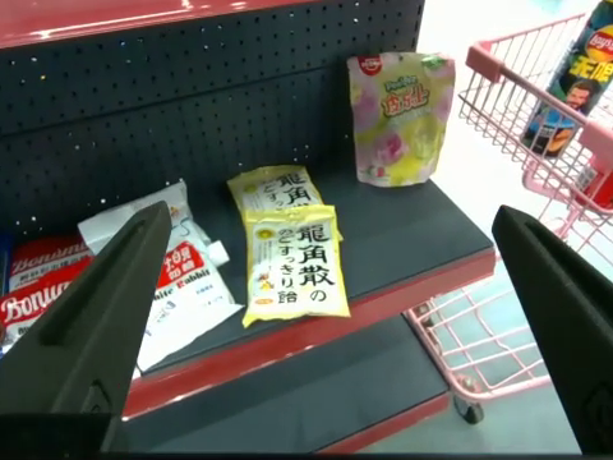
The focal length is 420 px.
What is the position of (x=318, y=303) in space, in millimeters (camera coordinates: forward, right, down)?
(515, 15, 91)

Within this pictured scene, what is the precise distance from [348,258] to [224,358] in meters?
0.216

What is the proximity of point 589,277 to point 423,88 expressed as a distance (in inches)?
23.51

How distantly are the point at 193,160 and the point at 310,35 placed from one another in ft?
0.835

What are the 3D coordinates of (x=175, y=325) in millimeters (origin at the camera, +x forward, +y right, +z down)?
(498, -156, 114)

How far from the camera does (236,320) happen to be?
518mm

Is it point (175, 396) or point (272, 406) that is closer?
point (175, 396)

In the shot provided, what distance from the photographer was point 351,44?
634 millimetres

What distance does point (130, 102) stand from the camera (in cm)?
56.3

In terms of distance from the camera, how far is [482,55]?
0.578 metres

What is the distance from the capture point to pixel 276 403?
840 millimetres

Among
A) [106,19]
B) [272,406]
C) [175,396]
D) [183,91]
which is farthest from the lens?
[272,406]

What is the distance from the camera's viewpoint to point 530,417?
94.9 cm

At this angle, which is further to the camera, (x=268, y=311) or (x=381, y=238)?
(x=381, y=238)

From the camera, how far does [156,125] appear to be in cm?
59.7

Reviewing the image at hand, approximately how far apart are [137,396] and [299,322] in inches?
8.02

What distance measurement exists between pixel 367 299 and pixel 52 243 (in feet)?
1.509

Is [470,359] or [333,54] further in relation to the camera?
[470,359]

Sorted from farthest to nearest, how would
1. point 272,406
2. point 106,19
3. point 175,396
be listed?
point 272,406 > point 175,396 > point 106,19

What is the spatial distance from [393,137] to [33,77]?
489 millimetres

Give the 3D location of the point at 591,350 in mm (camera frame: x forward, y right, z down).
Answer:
(86, 59, 25)

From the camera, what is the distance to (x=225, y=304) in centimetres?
52.2

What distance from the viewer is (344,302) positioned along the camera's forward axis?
0.519 meters
